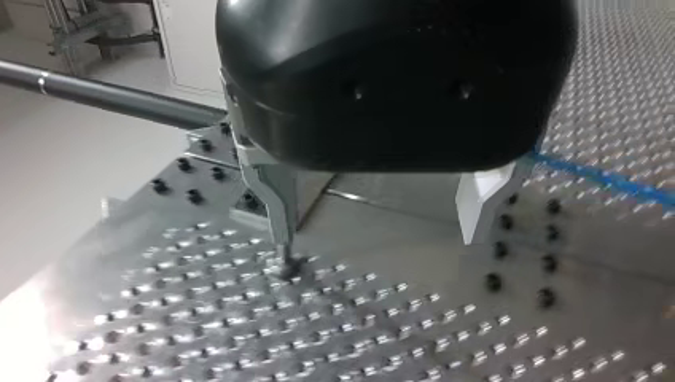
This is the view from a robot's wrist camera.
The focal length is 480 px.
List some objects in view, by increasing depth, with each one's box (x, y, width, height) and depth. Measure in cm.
- black bolt: [536, 288, 21, 21]; 28.3 cm
- black bolt: [486, 274, 17, 19]; 28.9 cm
- black bolt: [541, 255, 18, 19]; 30.4 cm
- black bolt: [494, 242, 15, 17]; 31.1 cm
- black bolt: [546, 224, 14, 18]; 32.7 cm
- black bolt: [244, 193, 15, 17]; 33.2 cm
- black bolt: [500, 213, 14, 18]; 33.3 cm
- black bolt: [186, 189, 18, 16]; 34.3 cm
- black bolt: [546, 199, 16, 16]; 34.8 cm
- black bolt: [151, 178, 18, 16]; 35.1 cm
- black bolt: [212, 167, 14, 14]; 36.5 cm
- black bolt: [177, 158, 16, 14]; 37.4 cm
- black metal pole: [0, 60, 228, 71]; 53.1 cm
- white cabinet: [154, 0, 69, 96]; 176.3 cm

